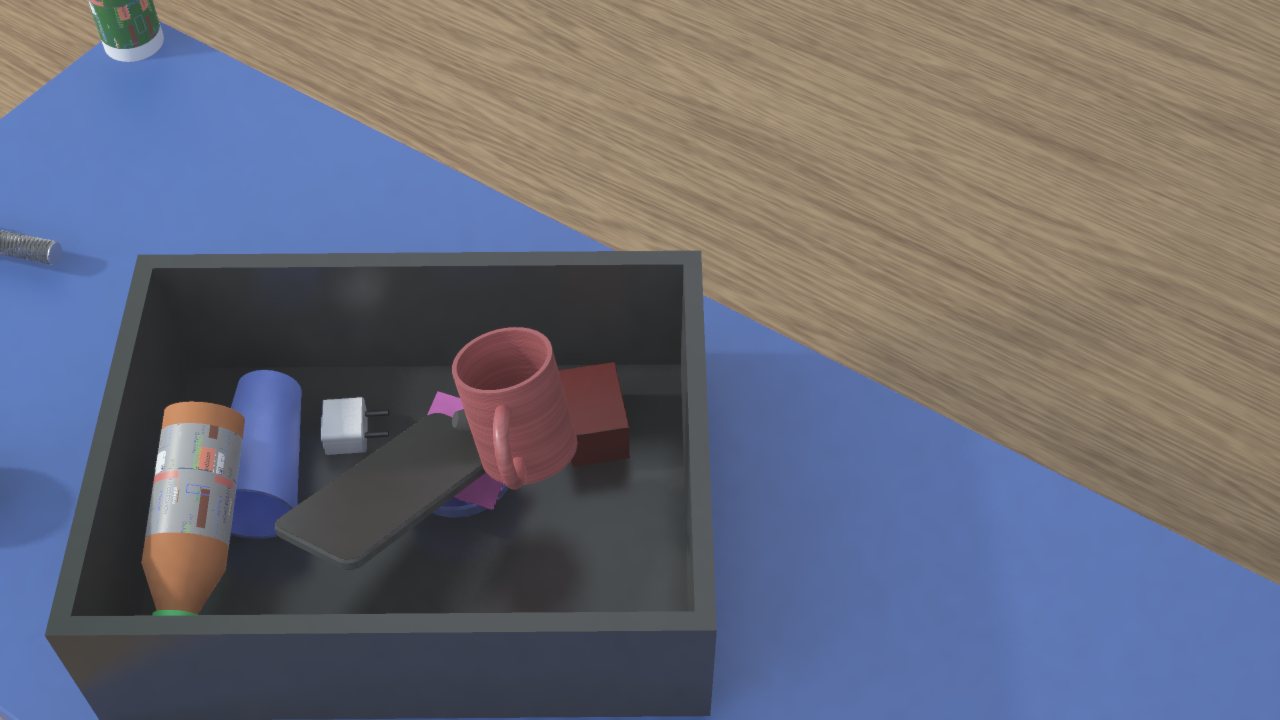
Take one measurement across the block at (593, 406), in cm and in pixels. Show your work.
Physical span ≈ 7.1 cm
Edge pixels: (588, 366), (602, 461)
Apparent span = sqrt((602 - 588)^2 + (461 - 366)^2) = 96 px
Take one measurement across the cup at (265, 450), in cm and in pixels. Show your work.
Physical span ≈ 11.9 cm
Edge pixels: (265, 537), (266, 370)
Apparent span = sqrt((266 - 265)^2 + (537 - 370)^2) = 167 px
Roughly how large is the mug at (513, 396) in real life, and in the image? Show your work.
Physical span ≈ 10.3 cm
Edge pixels: (492, 331), (541, 480)
Apparent span = sqrt((541 - 492)^2 + (480 - 331)^2) = 157 px
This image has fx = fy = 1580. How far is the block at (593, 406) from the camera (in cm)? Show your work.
Distance from the camera = focal length * physical span / apparent span = 1580 * 7.1 / 96 = 116.9 cm
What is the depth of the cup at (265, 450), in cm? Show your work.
Distance from the camera = focal length * physical span / apparent span = 1580 * 11.9 / 167 = 112.6 cm
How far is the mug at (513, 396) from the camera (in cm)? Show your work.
Distance from the camera = focal length * physical span / apparent span = 1580 * 10.3 / 157 = 103.7 cm
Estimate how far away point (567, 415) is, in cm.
103.6
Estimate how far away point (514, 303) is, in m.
1.149
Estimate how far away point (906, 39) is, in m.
2.446
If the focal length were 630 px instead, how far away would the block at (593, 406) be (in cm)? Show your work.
Distance from the camera = focal length * physical span / apparent span = 630 * 7.1 / 96 = 46.6 cm
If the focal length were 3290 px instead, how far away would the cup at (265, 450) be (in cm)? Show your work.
Distance from the camera = focal length * physical span / apparent span = 3290 * 11.9 / 167 = 234.4 cm
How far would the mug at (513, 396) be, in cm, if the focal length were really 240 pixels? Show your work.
Distance from the camera = focal length * physical span / apparent span = 240 * 10.3 / 157 = 15.7 cm
